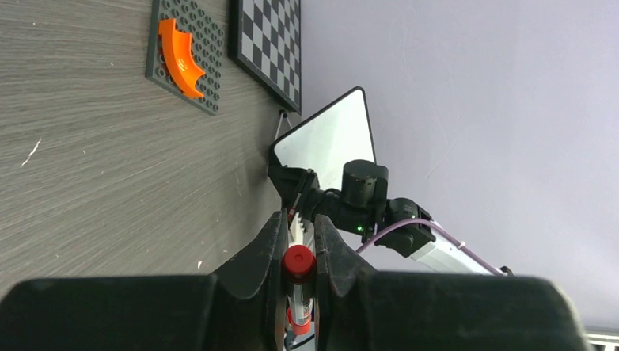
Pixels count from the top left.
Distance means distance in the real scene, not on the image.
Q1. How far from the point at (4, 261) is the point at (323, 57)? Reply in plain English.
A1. A string stretched from the point at (323, 57) to the point at (4, 261) would measure 76.6cm.

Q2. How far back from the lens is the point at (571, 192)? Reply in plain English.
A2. The z-distance from the camera to the point at (571, 192) is 79.6cm.

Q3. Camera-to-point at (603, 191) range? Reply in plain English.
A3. Relative to the camera, the point at (603, 191) sits at a depth of 78.1cm.

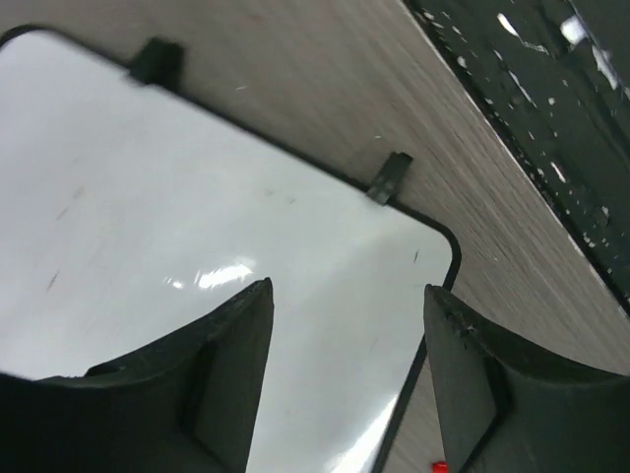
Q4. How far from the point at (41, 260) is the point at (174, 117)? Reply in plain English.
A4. A string stretched from the point at (174, 117) to the point at (41, 260) would measure 10.4cm.

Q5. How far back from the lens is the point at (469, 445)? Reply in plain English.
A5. The z-distance from the camera to the point at (469, 445) is 8.9cm.

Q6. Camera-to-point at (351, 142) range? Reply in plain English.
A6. Relative to the camera, the point at (351, 142) sits at a depth of 27.4cm.

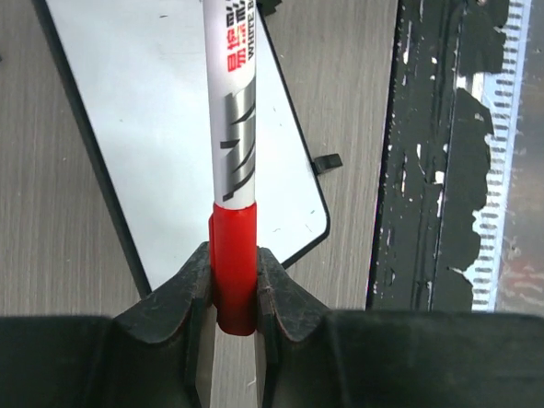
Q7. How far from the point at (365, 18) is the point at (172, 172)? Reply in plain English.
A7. A string stretched from the point at (172, 172) to the point at (365, 18) would measure 27.3cm.

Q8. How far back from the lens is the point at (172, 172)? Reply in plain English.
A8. The z-distance from the camera to the point at (172, 172) is 22.8cm.

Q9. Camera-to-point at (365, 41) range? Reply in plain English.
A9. Relative to the camera, the point at (365, 41) sits at a depth of 39.3cm.

